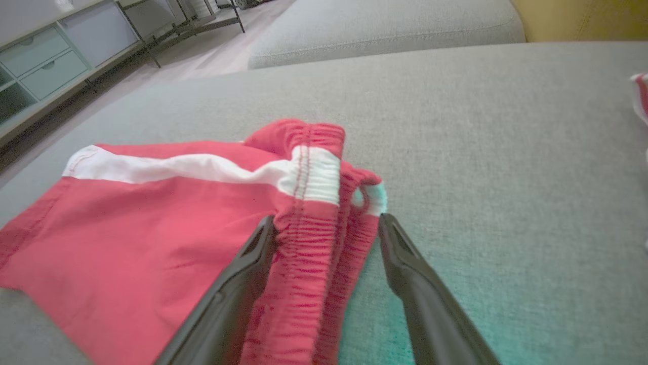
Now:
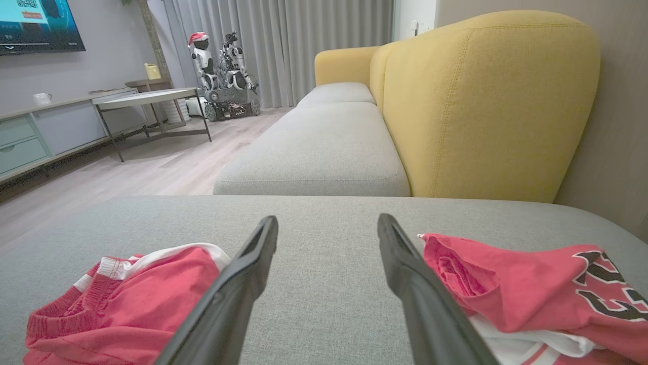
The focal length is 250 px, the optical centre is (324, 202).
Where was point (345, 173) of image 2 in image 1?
[429, 23]
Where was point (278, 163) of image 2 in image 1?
[327, 22]
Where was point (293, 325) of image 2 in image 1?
hidden
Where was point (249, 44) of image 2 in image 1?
out of view
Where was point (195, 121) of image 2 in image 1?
[225, 13]
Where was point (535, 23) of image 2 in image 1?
out of view
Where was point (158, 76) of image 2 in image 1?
out of view
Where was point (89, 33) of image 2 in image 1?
out of view
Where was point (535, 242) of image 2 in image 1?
out of view
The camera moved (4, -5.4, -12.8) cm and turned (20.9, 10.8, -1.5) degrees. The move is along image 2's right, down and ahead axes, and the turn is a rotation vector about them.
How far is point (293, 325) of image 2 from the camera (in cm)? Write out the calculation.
Match in image 1: hidden, so can't triangulate
Estimated depth ≈ 24.8 cm
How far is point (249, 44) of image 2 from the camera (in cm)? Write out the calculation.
Match in image 1: out of view, so can't triangulate
Estimated depth ≈ 336.5 cm
